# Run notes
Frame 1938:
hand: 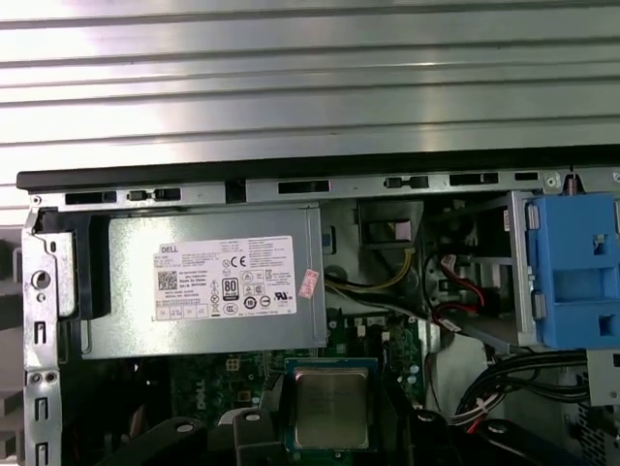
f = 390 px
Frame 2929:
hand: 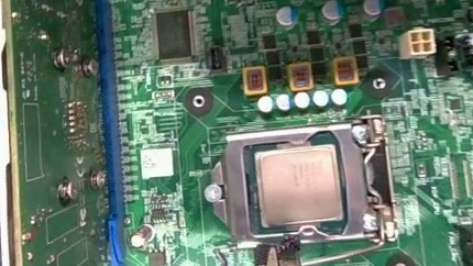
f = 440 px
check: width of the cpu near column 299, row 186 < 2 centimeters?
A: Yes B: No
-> B: No
